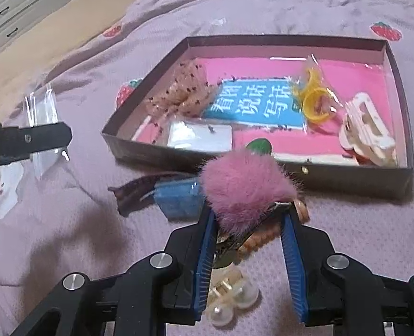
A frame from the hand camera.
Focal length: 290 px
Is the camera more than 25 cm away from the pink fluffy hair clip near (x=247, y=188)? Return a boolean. false
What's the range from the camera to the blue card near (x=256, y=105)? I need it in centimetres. 32.4 cm
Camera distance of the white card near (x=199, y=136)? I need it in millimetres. 297 mm
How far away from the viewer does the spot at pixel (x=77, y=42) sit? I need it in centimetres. 71.1 cm
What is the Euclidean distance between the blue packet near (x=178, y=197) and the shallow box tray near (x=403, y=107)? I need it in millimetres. 224 mm
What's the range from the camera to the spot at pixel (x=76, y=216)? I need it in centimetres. 28.8 cm
